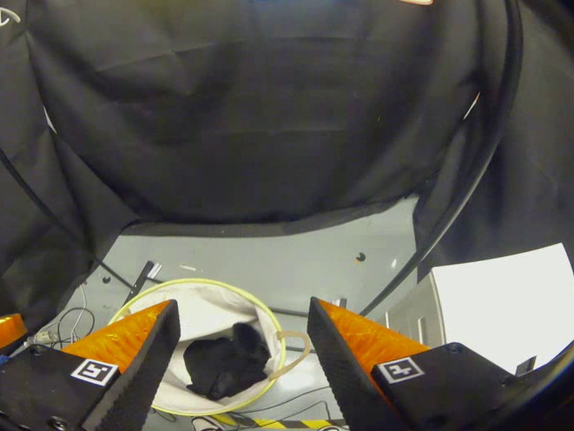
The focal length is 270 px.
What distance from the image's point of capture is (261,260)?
3.691 ft

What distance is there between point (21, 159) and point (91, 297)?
85.6 centimetres

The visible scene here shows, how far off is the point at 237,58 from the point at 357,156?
61.8 centimetres

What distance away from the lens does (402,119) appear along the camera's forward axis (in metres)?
0.892

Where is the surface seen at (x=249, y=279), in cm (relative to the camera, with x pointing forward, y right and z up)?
(105.1, -14.6, -30.4)

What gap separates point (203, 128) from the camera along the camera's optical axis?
855 millimetres

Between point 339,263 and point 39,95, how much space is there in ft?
4.731

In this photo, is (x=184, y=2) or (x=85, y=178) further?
(x=85, y=178)

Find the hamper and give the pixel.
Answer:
[208,302]

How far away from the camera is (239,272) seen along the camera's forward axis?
108.1cm

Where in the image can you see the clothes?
(225, 366)

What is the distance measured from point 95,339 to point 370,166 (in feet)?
3.736

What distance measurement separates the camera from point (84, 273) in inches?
41.12

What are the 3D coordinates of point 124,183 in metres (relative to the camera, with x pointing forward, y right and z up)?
(0.989, -0.712, 0.152)

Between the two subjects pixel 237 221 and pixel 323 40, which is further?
pixel 237 221

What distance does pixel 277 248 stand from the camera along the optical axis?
1.166 meters

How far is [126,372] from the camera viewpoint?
0.214 ft

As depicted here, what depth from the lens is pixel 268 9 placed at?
0.547 metres

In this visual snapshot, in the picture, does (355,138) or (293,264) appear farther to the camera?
(293,264)
